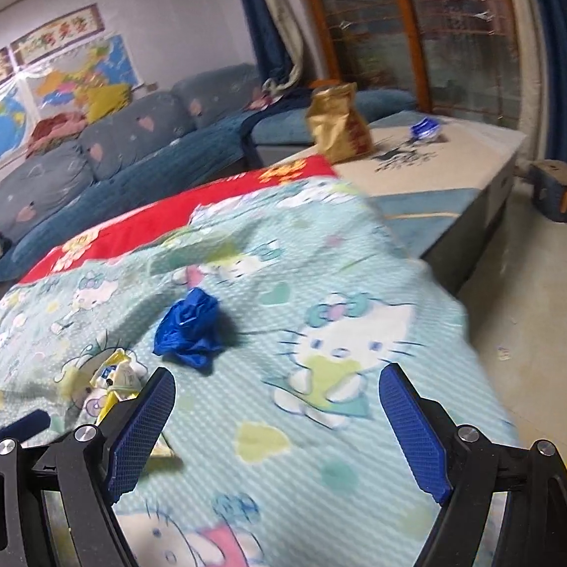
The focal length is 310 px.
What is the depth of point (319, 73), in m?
2.084
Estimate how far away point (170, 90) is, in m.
2.224
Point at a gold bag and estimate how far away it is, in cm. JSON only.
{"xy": [340, 132], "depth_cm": 81.2}
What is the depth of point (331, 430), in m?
0.173
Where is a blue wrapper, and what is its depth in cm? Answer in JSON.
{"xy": [186, 334], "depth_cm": 24.1}
